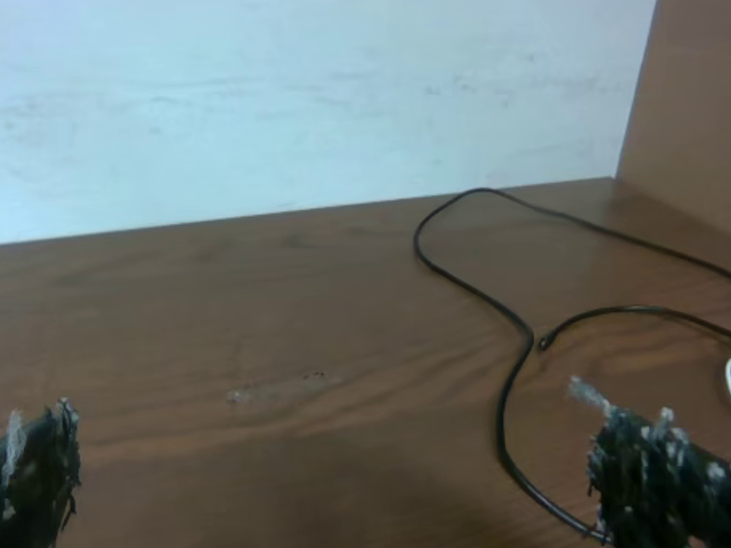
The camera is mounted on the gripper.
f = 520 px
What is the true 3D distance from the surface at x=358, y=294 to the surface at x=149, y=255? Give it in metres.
0.230 metres.

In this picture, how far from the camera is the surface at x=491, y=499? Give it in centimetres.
29.0 centimetres.

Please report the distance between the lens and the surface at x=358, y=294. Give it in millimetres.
471 millimetres.

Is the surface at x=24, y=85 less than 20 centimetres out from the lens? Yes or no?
No.

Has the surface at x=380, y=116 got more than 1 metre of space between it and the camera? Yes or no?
No.

